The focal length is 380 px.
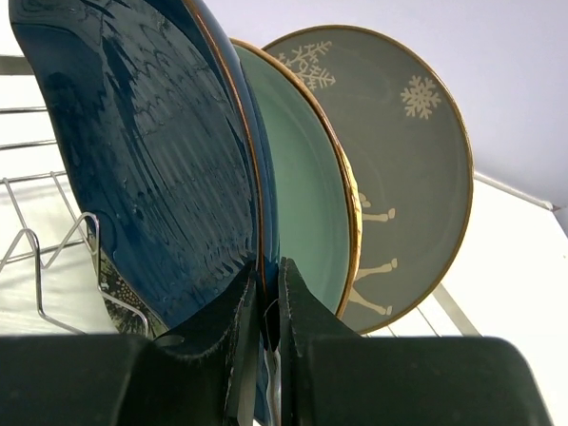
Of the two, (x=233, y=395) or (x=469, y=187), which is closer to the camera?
(x=233, y=395)

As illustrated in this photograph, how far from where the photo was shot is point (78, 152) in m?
0.19

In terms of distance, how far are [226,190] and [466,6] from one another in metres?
0.49

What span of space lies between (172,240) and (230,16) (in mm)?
402

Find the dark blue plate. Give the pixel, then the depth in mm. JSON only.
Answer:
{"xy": [140, 159], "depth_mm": 175}

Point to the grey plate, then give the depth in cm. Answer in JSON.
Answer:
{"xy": [411, 168], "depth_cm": 23.2}

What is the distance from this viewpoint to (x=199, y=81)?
134 millimetres

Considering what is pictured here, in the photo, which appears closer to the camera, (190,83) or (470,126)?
(190,83)

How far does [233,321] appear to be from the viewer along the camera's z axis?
0.09 metres

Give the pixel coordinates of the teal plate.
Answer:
[306, 192]

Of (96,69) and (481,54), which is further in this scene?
(481,54)

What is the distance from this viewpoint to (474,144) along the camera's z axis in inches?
26.40

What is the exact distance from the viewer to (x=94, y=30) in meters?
0.15

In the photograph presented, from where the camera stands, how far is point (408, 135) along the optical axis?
23.2 centimetres

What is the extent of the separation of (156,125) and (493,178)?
750 millimetres

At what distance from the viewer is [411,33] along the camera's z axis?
506 millimetres

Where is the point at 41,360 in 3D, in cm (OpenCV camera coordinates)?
(-2.2, 1.3, 3.3)

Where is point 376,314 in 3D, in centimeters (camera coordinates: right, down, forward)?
(6.0, 6.6, 24.2)

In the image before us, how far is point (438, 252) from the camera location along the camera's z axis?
8.66 inches
